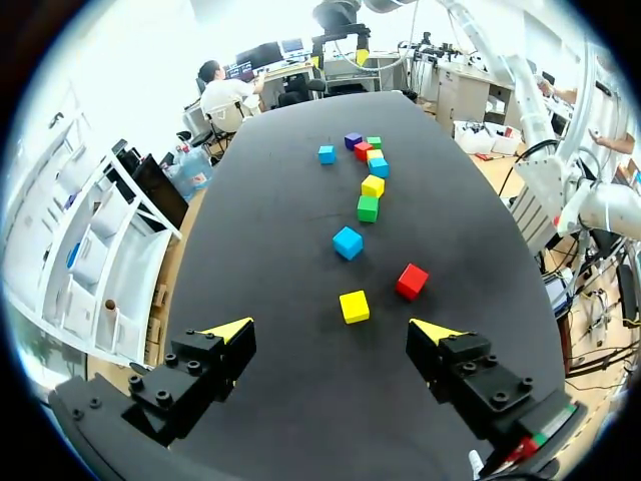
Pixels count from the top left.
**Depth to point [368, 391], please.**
Roughly 21 cm from the viewpoint.

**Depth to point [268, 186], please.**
Roughly 44 cm from the viewpoint.

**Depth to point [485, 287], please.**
Roughly 25 cm from the viewpoint.

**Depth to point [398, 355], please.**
Roughly 23 cm from the viewpoint.

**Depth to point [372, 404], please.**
Roughly 20 cm from the viewpoint.

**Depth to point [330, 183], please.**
Roughly 41 cm from the viewpoint.

